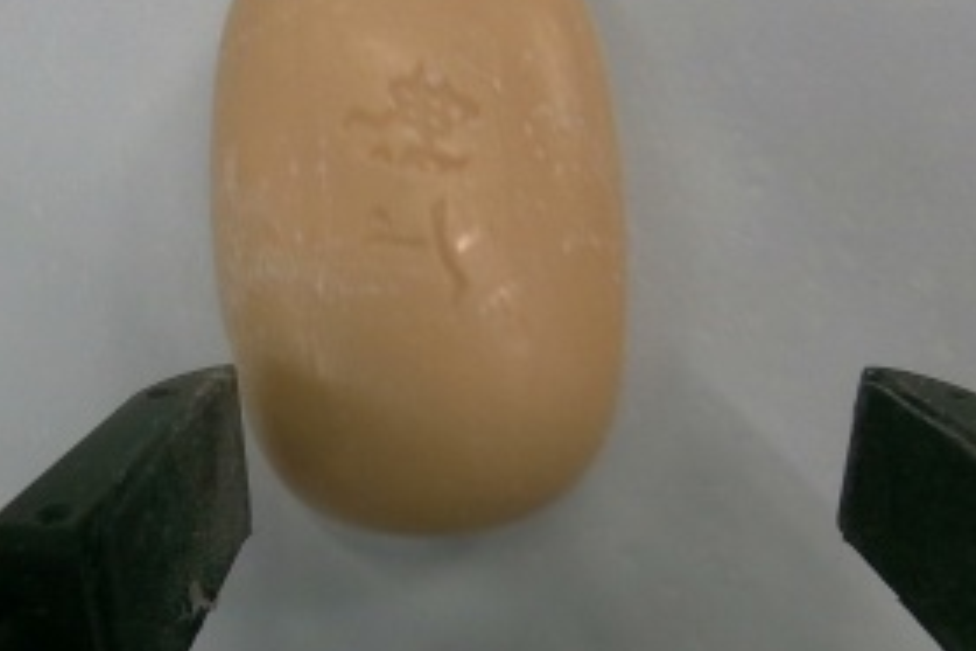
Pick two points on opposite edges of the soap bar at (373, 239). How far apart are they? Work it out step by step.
Actual span ≈ 5.4 cm
Edge pixels: (215, 239), (620, 239)
Span in the image = 620 - 215 = 405 px
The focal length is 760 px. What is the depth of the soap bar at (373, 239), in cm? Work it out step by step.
Depth = focal length · actual span / span in the image = 760 · 5.4 / 405 = 10.1 cm
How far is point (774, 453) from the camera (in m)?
0.123
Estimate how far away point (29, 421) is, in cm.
12.2
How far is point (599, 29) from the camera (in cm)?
12.4
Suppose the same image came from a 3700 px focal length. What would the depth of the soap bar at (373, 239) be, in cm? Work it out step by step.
Depth = focal length · actual span / span in the image = 3700 · 5.4 / 405 = 49.3 cm
